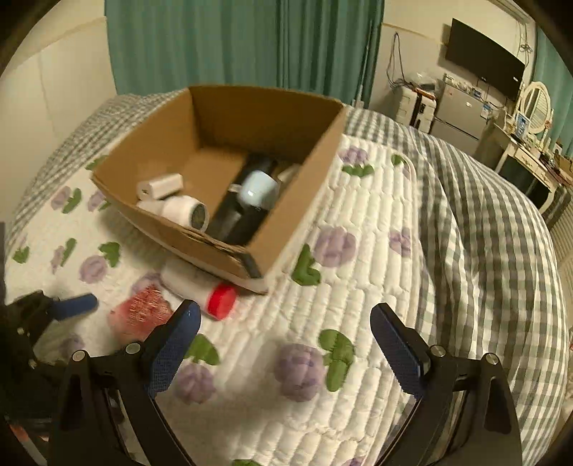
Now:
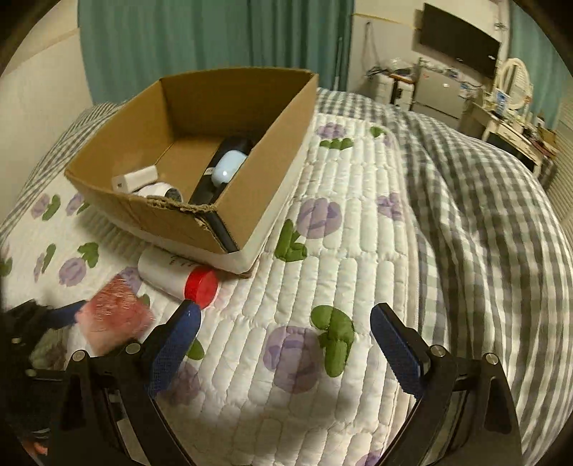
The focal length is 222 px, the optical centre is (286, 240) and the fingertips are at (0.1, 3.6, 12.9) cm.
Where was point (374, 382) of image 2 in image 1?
[365, 399]
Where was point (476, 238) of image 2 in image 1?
[475, 279]
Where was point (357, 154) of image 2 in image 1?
[377, 183]
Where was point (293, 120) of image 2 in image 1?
[321, 158]
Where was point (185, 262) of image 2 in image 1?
[208, 277]
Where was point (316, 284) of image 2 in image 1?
[326, 309]
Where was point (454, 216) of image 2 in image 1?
[458, 256]
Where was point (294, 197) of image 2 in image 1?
[313, 222]
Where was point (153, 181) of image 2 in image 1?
[178, 189]
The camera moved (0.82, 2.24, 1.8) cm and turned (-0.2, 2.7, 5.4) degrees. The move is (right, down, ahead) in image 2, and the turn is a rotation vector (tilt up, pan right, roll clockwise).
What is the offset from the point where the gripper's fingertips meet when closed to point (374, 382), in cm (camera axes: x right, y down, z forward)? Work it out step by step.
Same point in image 1: (365, 399)
Lens distortion: too large to triangulate
Depth by eye ≈ 11.6 cm
Right of the camera ≈ 5.8 cm
Down from the camera ≈ 9.4 cm
From the fingertips = (right, down, depth) - fingertips = (5.8, 9.4, 11.6) - (0.1, 3.6, 12.9) = (5.7, 5.8, -1.3) cm
If I closed now, would that point be between the fingertips? no
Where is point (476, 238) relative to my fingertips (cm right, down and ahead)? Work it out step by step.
Same point in image 1: (475, 279)
Lens distortion: too large to triangulate
Depth by eye ≈ 14.7 cm
Right of the camera ≈ 17.4 cm
Down from the camera ≈ -0.2 cm
From the fingertips = (right, down, depth) - fingertips = (17.4, -0.2, 14.7) - (0.1, 3.6, 12.9) = (17.3, -3.8, 1.8) cm
If I closed now, would that point be between the fingertips? no
